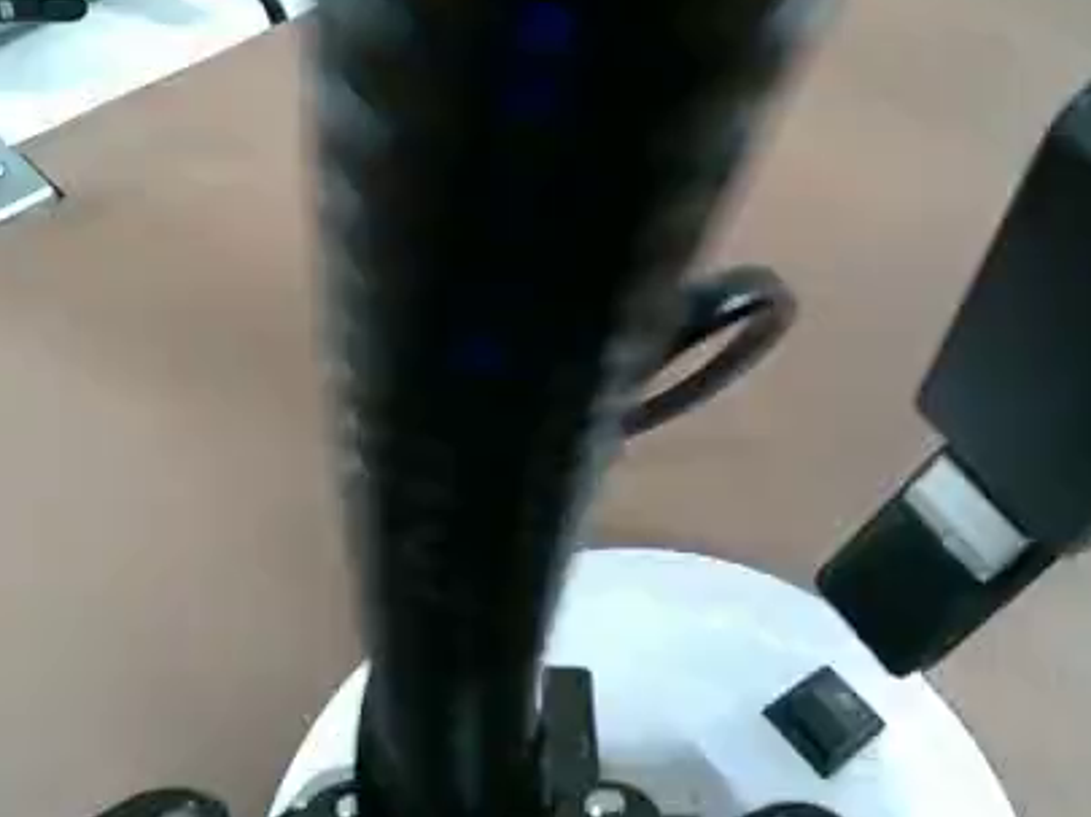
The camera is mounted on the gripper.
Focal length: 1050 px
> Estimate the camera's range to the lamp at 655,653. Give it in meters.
0.208
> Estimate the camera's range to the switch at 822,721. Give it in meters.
0.199
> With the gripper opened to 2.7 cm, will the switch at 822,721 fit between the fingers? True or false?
True.
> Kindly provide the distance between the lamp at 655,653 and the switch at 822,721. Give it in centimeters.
3.4
